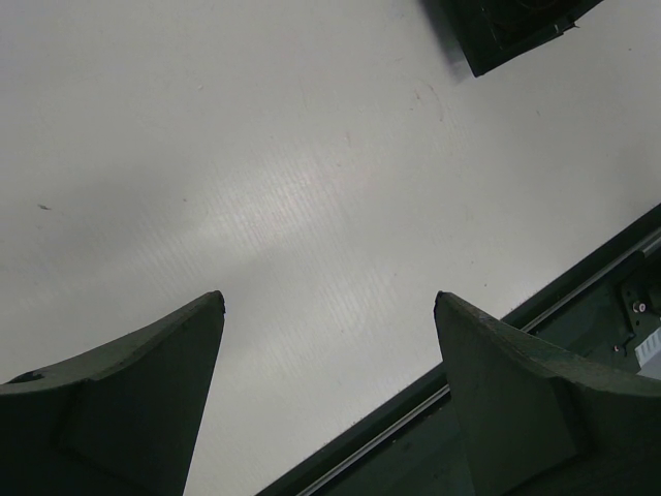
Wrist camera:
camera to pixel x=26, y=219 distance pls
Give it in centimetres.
26.5 cm
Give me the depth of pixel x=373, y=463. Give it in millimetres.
368 mm
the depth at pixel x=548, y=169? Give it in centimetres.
41.7 cm
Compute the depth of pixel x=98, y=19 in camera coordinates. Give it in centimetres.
27.1 cm
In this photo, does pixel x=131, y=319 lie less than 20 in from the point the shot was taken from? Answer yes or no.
yes
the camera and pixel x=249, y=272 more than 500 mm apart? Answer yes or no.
no
